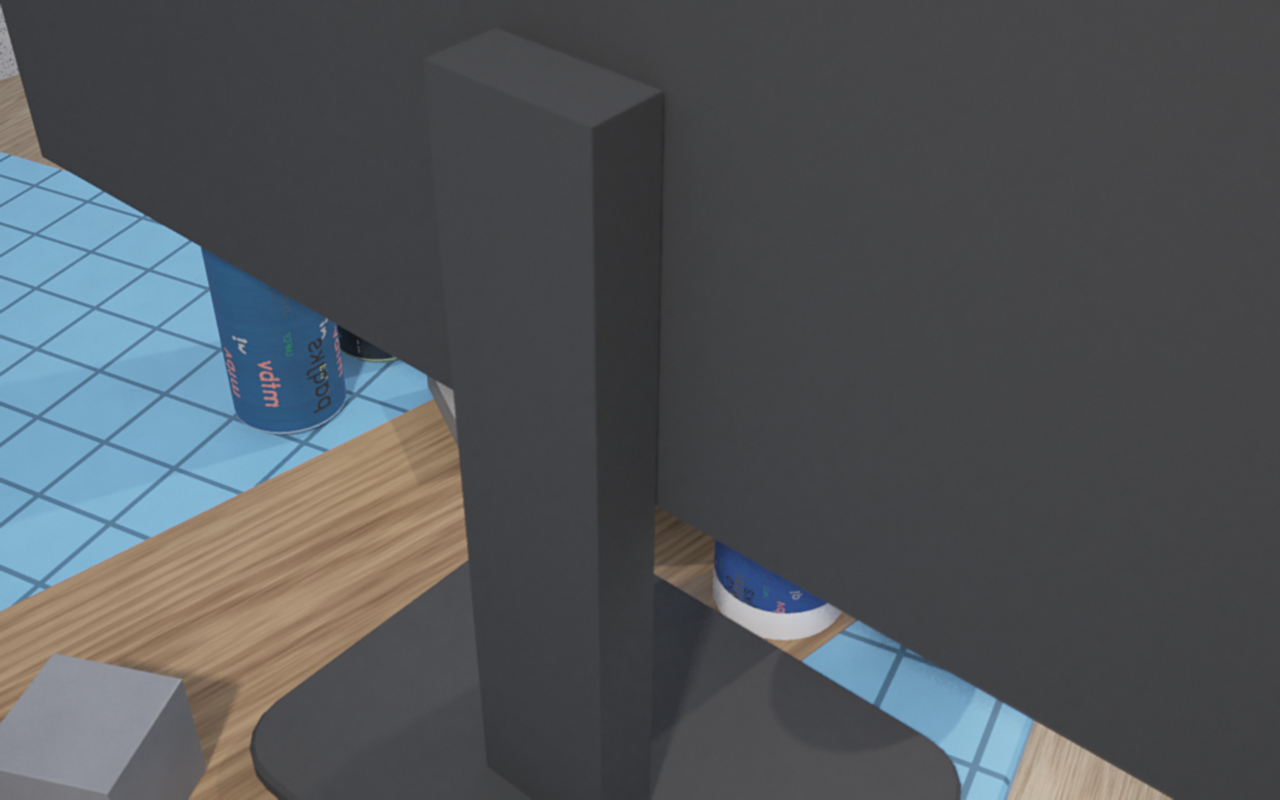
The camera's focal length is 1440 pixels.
Is it the spot at pixel (x=375, y=759) or the spot at pixel (x=1205, y=400) that's closer to the camera?
[a] the spot at pixel (x=1205, y=400)
[b] the spot at pixel (x=375, y=759)
a
In this picture, how far from the camera is the spot at pixel (x=128, y=653)?
[a] 22.4 inches
[b] 37.5 inches
[c] 62.7 inches
a
Tell me the distance between the camera and the spot at pixel (x=539, y=589).
[a] 17.1 inches
[b] 35.0 inches
a
Distance of the spot at pixel (x=43, y=248) from the lens?
[a] 31.9 inches
[b] 6.8 inches
[c] 14.7 inches
a
How far away from the viewer does the spot at pixel (x=785, y=666) sit?
[a] 10.1 inches
[b] 14.9 inches
[c] 21.8 inches
[d] 6.9 inches
c
What is the distance between the camera and the spot at pixel (x=213, y=329)?
[a] 29.5 inches
[b] 63.3 inches
[c] 135.8 inches
[d] 13.7 inches
a
